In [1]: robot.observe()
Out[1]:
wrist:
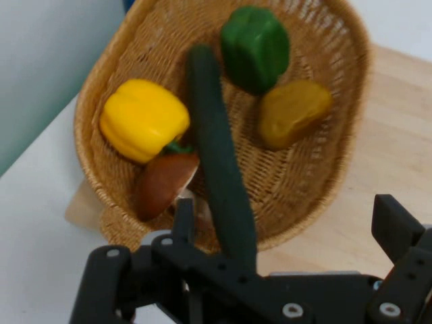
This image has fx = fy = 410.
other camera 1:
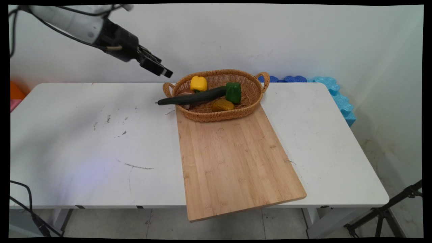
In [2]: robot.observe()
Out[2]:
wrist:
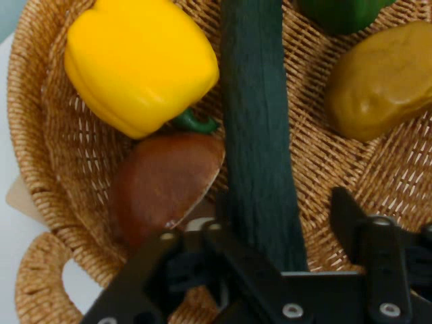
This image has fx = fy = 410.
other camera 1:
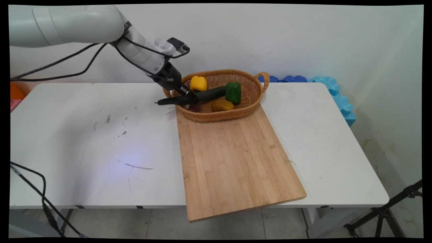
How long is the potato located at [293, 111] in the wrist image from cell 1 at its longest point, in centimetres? Estimated 8.9 cm.
